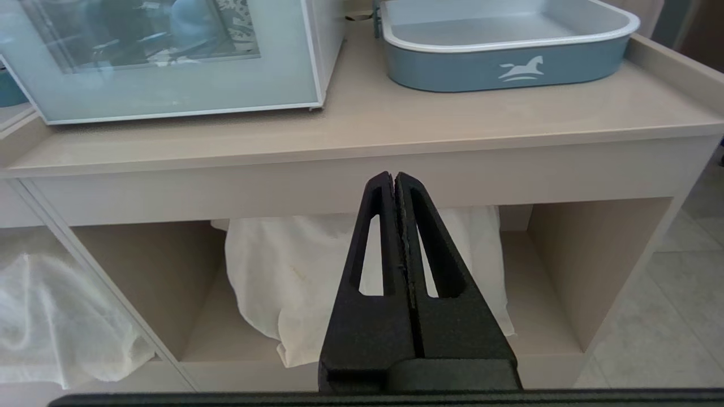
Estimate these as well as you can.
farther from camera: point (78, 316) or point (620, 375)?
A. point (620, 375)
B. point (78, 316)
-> A
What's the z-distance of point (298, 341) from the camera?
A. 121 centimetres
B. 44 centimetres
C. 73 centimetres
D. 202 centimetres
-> C
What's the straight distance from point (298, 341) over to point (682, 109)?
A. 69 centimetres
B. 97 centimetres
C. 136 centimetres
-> A
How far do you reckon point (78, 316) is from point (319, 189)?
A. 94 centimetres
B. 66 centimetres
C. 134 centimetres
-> B
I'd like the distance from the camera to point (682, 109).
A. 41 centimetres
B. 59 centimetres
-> A
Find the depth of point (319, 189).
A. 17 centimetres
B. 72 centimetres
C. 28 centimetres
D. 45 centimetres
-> D
